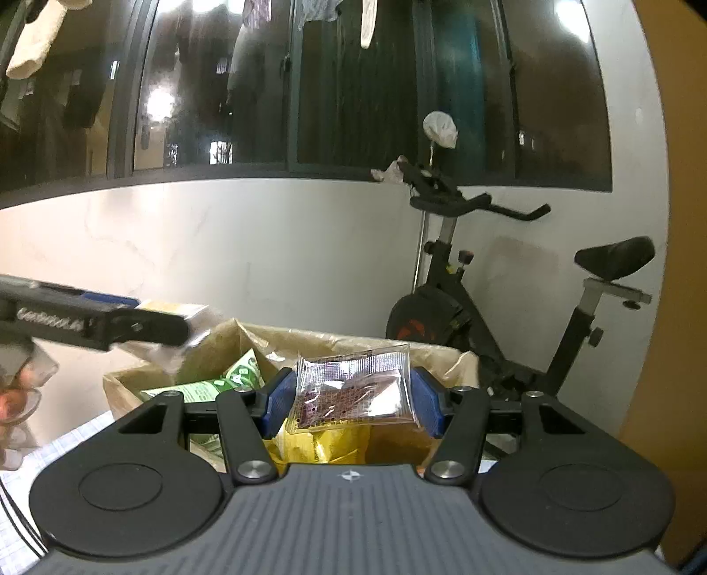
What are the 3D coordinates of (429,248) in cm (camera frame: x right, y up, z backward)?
(37.8, 22.0, -156.3)

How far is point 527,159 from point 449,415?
1815 mm

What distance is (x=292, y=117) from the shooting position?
143.8 cm

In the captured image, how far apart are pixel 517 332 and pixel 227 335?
1.24m

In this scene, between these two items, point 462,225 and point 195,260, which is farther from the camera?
point 462,225

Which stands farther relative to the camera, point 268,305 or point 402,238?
point 402,238

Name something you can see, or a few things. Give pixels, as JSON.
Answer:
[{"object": "green packet", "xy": [221, 383]}, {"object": "yellow packet", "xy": [332, 442]}]

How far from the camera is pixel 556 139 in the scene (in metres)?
1.25

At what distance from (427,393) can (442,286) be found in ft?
4.96

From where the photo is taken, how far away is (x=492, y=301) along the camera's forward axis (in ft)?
4.55

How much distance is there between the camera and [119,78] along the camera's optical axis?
3.050 ft

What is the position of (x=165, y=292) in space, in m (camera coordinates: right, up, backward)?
(-0.672, 0.006, -1.064)

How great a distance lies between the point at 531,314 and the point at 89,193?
1.75m

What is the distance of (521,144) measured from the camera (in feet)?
4.93

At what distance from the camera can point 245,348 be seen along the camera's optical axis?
39.7 cm

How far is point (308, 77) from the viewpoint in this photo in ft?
4.72

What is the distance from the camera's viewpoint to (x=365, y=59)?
5.309 ft
